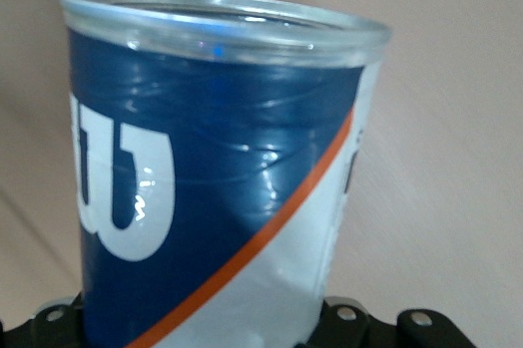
The can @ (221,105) appears at a camera distance of 9.7 centimeters.
I need to move sideways to line up with the can, and the move is 0.9 centimeters right.
